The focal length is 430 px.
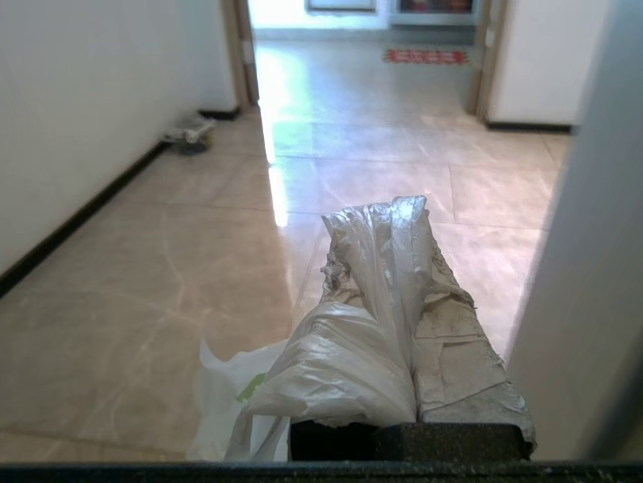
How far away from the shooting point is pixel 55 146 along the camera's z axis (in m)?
1.320

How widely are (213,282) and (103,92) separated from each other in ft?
2.705

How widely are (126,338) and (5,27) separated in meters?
0.846

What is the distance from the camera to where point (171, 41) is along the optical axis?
73.72 inches

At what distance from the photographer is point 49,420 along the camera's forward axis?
2.843 ft

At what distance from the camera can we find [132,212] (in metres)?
1.482

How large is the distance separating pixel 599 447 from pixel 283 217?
1203 mm

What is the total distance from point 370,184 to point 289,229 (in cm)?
38.9

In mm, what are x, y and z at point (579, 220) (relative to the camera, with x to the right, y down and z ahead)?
(200, -16, 324)

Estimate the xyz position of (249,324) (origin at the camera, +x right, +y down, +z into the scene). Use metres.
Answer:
(-0.172, 0.197, 1.046)

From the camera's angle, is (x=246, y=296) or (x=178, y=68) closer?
(x=246, y=296)

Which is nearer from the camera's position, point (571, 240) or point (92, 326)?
point (571, 240)

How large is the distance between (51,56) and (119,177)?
1.489 ft

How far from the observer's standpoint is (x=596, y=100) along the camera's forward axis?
1.008 ft

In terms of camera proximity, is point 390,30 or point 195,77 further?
point 390,30

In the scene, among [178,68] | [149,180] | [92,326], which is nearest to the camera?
[92,326]

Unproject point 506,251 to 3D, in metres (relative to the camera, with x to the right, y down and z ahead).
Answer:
(0.531, 0.030, 1.224)

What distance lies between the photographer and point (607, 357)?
263 millimetres

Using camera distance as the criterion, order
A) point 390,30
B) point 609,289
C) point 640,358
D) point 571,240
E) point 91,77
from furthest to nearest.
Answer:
point 390,30 → point 91,77 → point 571,240 → point 609,289 → point 640,358

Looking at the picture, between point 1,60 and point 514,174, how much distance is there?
160.8 cm

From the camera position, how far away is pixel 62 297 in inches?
45.52

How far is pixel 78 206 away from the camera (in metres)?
1.428

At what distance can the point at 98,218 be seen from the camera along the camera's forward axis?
1468mm
